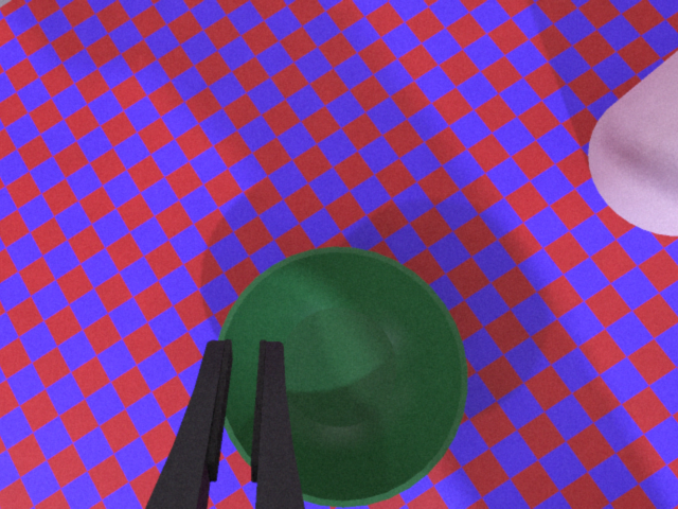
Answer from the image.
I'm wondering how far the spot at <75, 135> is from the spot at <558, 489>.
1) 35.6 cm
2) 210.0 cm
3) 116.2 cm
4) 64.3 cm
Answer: 1) 35.6 cm
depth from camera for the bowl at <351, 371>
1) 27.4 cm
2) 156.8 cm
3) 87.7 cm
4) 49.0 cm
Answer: 1) 27.4 cm
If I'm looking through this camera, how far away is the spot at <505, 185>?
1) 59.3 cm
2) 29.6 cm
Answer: 2) 29.6 cm
